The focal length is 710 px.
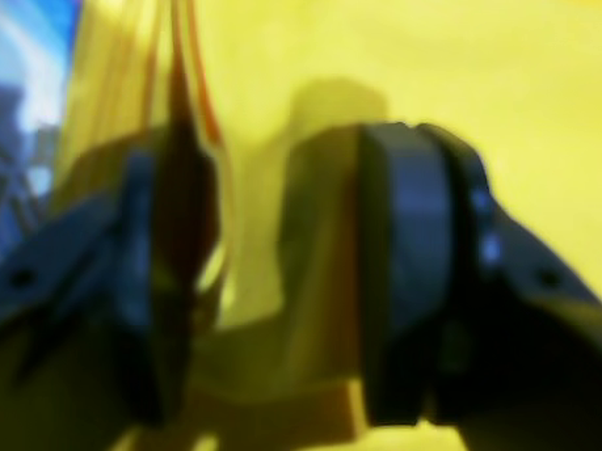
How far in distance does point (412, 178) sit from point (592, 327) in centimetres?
2.7

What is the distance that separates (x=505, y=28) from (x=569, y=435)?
72 mm

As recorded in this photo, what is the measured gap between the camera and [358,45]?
11.3 cm

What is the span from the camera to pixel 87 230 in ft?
0.296

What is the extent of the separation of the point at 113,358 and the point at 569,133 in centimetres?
8.7

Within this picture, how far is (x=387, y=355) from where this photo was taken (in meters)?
0.087

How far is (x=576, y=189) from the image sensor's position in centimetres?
12.9

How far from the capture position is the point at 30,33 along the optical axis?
106 mm

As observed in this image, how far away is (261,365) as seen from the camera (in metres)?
0.110

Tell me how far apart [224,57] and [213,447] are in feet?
0.211

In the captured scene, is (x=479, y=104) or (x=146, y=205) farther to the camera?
(x=479, y=104)

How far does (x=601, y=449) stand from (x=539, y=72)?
2.87 inches

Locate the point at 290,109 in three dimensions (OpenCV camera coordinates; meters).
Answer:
(-0.002, -0.018, 0.109)

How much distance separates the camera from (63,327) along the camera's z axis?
8.2cm

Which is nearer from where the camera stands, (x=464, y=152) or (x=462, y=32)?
(x=464, y=152)

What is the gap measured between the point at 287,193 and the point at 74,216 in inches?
1.26

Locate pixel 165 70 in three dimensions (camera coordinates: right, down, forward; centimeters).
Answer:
(-2.0, -2.3, 10.6)

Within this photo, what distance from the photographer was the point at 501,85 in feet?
0.400

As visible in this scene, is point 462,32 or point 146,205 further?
point 462,32

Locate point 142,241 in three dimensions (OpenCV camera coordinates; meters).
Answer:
(-0.020, 0.002, 0.089)

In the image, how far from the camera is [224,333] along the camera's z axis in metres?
0.109
